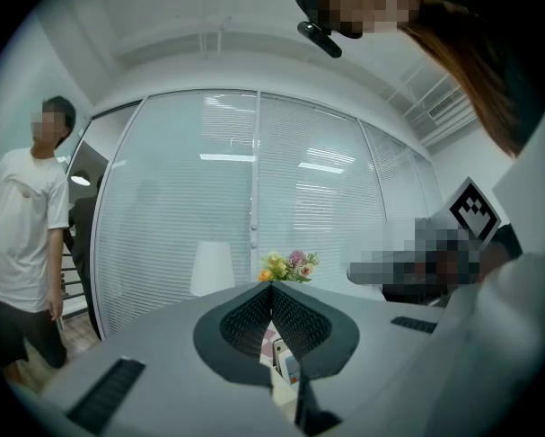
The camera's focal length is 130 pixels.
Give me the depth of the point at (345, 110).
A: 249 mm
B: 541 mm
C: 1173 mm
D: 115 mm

C

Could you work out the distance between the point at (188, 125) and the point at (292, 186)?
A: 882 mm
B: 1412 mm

A

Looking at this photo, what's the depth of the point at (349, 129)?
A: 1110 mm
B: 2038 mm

A

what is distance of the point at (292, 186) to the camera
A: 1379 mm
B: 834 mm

B

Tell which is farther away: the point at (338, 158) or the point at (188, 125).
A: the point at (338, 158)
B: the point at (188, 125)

A

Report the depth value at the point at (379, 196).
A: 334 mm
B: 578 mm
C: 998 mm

C

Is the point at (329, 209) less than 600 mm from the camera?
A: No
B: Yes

A

